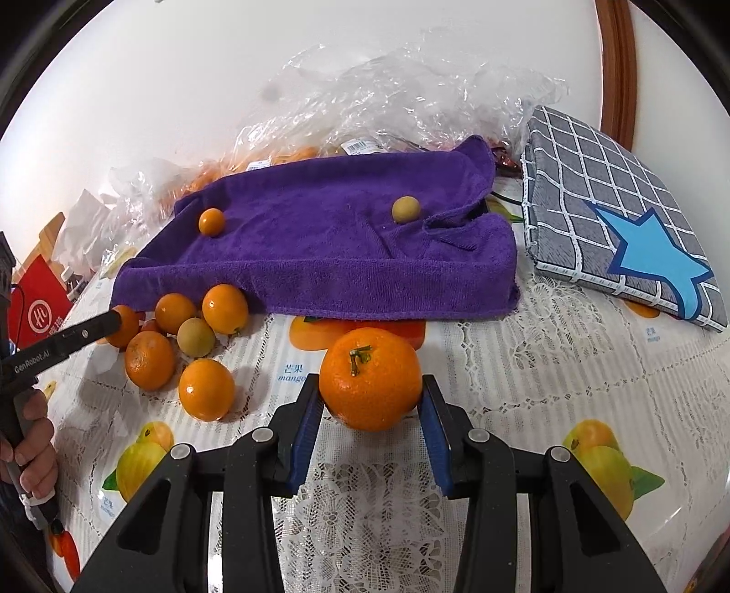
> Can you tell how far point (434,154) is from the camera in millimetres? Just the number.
270
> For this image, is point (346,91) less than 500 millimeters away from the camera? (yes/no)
yes
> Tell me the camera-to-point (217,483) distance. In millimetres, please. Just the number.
62
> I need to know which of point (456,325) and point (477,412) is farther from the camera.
point (456,325)
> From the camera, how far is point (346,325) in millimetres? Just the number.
167
